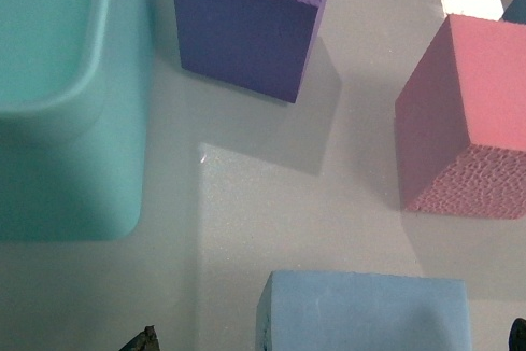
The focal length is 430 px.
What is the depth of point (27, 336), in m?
0.165
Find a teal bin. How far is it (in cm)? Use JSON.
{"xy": [45, 54], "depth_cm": 20.9}
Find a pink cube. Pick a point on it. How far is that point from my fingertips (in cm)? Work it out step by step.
Where the fingertips would meet: at (321, 324), depth ≈ 10.2 cm
Pink cube: at (502, 127), depth ≈ 15.5 cm
Forward = object depth − fingertip depth = 15.5 − 10.2 = 5.3 cm
Right of the fingertips ≈ 7.1 cm
Down from the fingertips ≈ -6.0 cm
Straight-line distance = √(forward² + right² + down²) = √(5.3² + 7.1² + (-6.0)²) = 10.7 cm
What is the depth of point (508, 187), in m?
0.179
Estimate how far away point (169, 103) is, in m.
0.211
